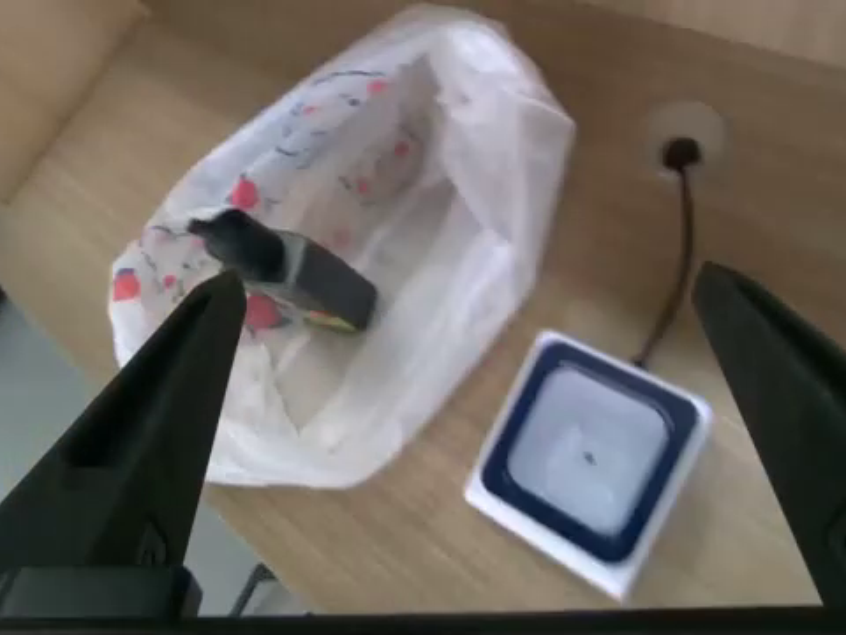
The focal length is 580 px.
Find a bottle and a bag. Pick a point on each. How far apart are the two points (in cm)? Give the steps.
Bottle: at (291, 270), depth: about 34.1 cm
Bag: at (397, 161), depth: about 43.5 cm
Difference in the image plane: about 10.7 cm
Depth difference = 43.5 - 34.1 = 9.4 cm
Straight-line distance = sqrt(difference in the image plane^2 + depth difference^2) = sqrt(10.7^2 + 9.4^2) = 14.2 cm
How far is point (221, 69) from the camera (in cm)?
56.8
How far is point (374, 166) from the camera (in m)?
0.427
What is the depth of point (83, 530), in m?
0.067
